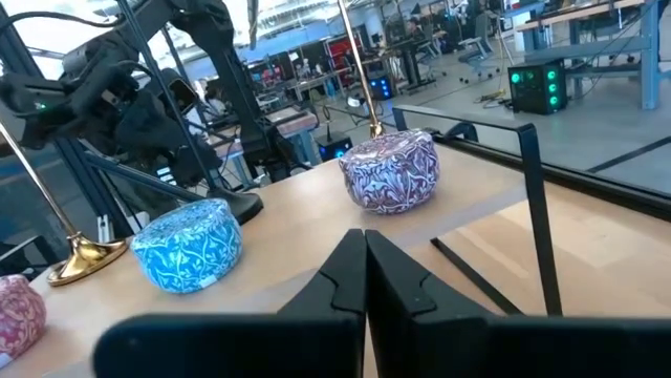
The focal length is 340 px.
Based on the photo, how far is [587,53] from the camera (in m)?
2.986

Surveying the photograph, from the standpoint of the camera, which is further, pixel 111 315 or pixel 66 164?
pixel 66 164

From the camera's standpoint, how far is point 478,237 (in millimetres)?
413

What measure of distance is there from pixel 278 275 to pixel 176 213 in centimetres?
8.6

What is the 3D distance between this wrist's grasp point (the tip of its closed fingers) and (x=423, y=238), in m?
0.094

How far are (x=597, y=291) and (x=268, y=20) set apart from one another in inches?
179.29

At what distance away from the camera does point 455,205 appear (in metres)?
0.199

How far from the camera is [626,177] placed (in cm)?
191.7

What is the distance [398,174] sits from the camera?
19.5 cm

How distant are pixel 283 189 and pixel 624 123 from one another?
322.7cm

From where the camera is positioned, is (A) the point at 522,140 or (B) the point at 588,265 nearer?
(A) the point at 522,140

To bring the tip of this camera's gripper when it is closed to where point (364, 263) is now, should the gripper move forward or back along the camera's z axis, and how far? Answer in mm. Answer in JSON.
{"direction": "back", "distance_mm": 29}

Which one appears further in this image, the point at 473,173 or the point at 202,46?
the point at 202,46

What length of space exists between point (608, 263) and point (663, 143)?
102.65 inches

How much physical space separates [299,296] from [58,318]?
25.5cm

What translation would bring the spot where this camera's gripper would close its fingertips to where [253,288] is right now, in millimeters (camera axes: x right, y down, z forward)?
(-55, 37, 78)

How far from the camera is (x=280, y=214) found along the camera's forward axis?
0.910 feet

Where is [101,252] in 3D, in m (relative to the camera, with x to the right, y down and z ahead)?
(-0.212, 0.059, 0.306)

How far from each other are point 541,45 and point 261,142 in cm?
378.8

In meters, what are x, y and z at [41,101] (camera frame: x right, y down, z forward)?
(-0.315, -0.092, 0.362)

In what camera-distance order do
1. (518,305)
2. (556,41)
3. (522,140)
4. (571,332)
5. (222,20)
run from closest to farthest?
(571,332)
(522,140)
(518,305)
(222,20)
(556,41)

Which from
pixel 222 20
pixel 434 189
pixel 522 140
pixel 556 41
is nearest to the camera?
pixel 522 140

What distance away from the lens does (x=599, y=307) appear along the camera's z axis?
0.896 feet

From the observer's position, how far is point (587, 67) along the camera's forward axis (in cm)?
317.1

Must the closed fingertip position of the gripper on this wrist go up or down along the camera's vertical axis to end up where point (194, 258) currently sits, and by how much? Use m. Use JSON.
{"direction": "down", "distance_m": 0.022}

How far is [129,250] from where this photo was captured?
0.317m

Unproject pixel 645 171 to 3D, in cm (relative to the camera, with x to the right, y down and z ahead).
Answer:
(177.4, -8.8, 192.0)
